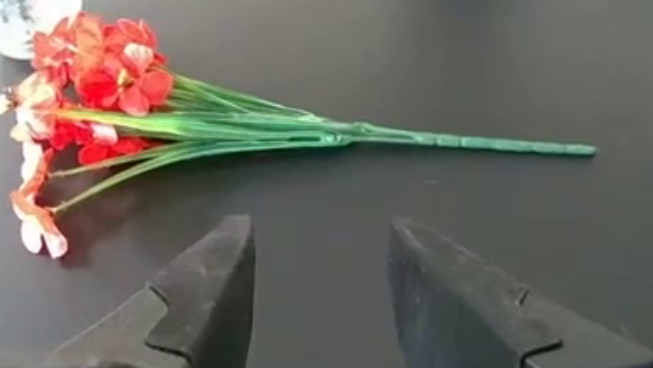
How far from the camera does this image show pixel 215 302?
6.9 centimetres

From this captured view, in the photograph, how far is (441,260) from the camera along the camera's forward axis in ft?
0.285

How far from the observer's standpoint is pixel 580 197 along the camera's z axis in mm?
280

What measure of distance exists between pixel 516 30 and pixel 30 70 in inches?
11.95

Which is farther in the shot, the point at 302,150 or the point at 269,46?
the point at 269,46

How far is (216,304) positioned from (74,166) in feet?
0.807

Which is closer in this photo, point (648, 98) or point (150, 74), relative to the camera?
point (150, 74)

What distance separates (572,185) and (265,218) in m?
0.149

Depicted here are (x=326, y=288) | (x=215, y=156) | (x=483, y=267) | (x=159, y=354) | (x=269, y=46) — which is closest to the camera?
(x=159, y=354)

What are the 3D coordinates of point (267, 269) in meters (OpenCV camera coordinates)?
(-0.027, 0.038, 0.254)

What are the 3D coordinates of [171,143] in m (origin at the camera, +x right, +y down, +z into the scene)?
(-0.079, -0.020, 0.279)

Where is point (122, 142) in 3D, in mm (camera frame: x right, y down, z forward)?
(-102, -21, 273)

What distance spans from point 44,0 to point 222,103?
102 millimetres

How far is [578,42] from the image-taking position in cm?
34.8

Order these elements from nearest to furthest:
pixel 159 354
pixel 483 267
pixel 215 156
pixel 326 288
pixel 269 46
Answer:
1. pixel 159 354
2. pixel 483 267
3. pixel 326 288
4. pixel 215 156
5. pixel 269 46

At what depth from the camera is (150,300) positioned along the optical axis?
0.226ft

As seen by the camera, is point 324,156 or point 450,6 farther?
point 450,6

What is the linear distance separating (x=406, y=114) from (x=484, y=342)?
0.249 meters

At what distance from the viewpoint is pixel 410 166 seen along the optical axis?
0.953 ft

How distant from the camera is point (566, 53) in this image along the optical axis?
0.342m

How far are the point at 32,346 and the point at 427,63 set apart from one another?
25.3 centimetres

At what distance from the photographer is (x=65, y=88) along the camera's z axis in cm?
27.2

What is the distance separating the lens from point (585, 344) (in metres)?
0.065
